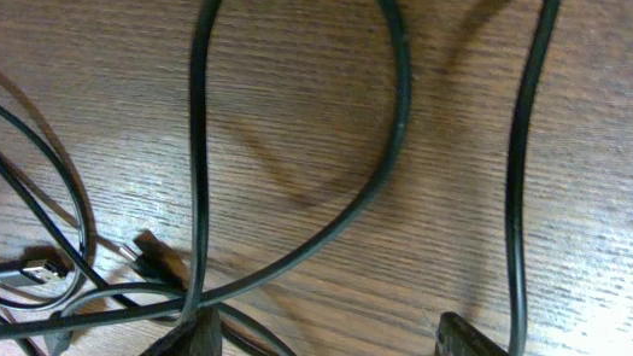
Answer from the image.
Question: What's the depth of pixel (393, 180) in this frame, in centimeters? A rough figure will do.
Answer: Approximately 11 centimeters

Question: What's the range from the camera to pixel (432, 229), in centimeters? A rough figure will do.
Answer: Approximately 11 centimeters

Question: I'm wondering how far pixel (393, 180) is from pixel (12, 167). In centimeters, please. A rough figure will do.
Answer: Approximately 15 centimeters

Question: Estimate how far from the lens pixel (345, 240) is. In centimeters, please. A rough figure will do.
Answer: Approximately 13 centimeters

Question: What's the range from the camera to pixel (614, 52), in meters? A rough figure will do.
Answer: Approximately 0.08 meters

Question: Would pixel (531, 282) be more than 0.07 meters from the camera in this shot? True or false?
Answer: True

